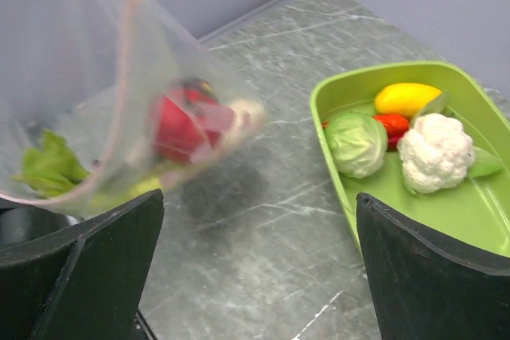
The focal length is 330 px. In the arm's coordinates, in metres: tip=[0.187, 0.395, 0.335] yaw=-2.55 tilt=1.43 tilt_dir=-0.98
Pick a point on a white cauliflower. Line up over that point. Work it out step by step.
White cauliflower: at (435, 148)
Where the gripper would land: (272, 304)
Offset right in the picture: about 0.229 m
Offset up in the picture: about 0.189 m
Picture right, in the arm's axes = (cos(yaw), sin(yaw)) = (cos(-2.55), sin(-2.55)) = (-0.830, -0.558)
Picture up, in the arm's axes = (-sin(yaw), cos(yaw)) = (0.558, -0.830)
Move = offset right * picture right + offset up * picture up = 0.229 * (-0.830, -0.558) + 0.189 * (0.558, -0.830) = (-0.085, -0.285) m
Target = tip + move = (0.187, 0.395) + (-0.085, -0.285) = (0.102, 0.110) m
Distance to move = sqrt((-0.085)^2 + (-0.285)^2) = 0.297 m
Lined up before the move (within 0.02 m)? 0.297 >= 0.02, so no
